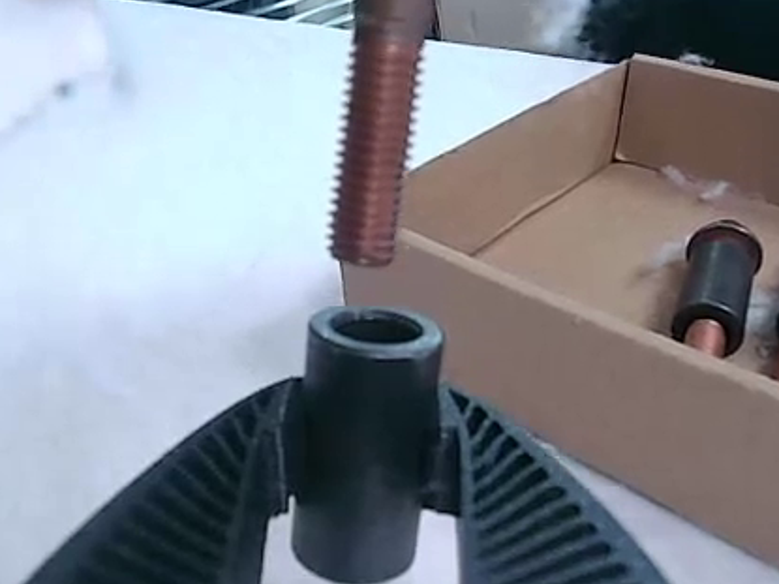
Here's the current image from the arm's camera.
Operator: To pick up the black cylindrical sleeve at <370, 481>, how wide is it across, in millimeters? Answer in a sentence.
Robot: The true width of the black cylindrical sleeve at <370, 481> is 19 mm.
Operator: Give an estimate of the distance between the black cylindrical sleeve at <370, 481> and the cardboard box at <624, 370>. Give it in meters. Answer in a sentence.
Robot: The cardboard box at <624, 370> lies at a distance from the black cylindrical sleeve at <370, 481> of about 0.07 m.
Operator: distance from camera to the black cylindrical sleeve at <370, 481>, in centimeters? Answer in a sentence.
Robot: The distance between the lens and the black cylindrical sleeve at <370, 481> is 12 cm.
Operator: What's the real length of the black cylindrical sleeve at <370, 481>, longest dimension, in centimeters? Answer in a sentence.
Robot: The length of the black cylindrical sleeve at <370, 481> is about 4 cm.
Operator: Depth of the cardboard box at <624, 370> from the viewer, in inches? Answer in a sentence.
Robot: The distance from the camera to the cardboard box at <624, 370> is 7 in.
